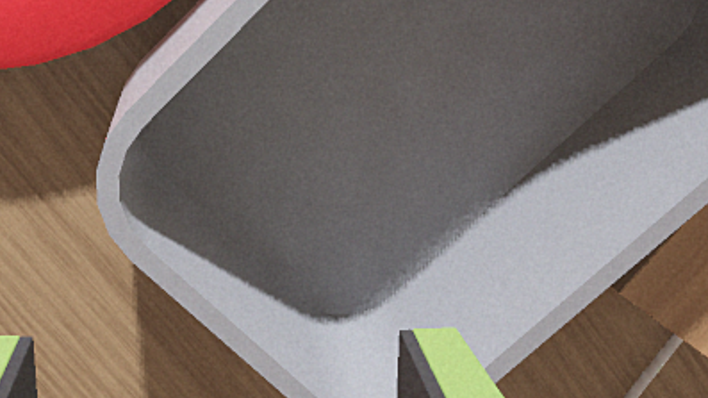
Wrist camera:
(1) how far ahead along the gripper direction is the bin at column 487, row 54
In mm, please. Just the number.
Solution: 137
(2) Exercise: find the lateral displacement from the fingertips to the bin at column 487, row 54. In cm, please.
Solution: 8.5 to the right
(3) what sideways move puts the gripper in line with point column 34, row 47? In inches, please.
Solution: 2.0 to the left
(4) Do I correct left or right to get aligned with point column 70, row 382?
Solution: left
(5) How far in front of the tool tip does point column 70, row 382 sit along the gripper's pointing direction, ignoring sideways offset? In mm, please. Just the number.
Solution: 141
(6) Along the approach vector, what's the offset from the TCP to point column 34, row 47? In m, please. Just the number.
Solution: 0.116
